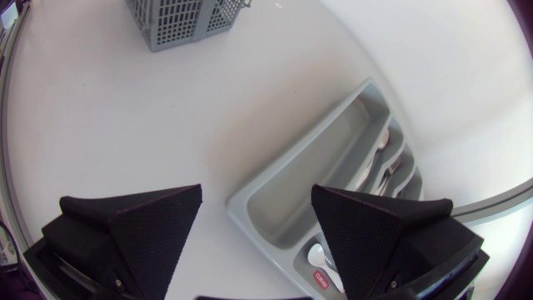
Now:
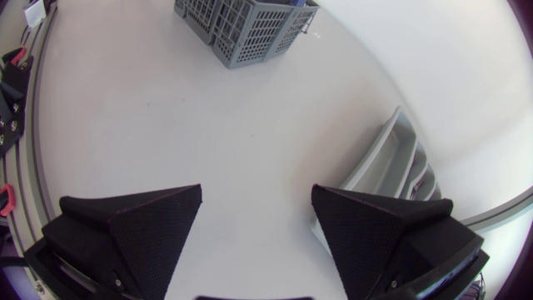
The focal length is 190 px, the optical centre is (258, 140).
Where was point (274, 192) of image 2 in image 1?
[191, 167]
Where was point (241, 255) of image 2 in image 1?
hidden
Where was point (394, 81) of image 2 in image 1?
[371, 55]
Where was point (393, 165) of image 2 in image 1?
[359, 143]
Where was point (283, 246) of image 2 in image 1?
[200, 229]
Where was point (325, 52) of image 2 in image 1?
[283, 21]
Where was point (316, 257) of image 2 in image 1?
[244, 246]
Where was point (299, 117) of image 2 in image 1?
[233, 85]
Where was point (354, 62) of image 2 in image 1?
[320, 33]
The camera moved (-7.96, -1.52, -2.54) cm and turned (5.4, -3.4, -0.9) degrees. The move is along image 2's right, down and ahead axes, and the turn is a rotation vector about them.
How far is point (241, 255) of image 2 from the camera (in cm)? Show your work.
Same point in image 1: hidden, so can't triangulate
Estimated depth ≈ 17.4 cm
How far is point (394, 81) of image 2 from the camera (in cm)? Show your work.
Same point in image 1: (371, 55)
Lens distortion: too large to triangulate
Estimated depth ≈ 54.1 cm
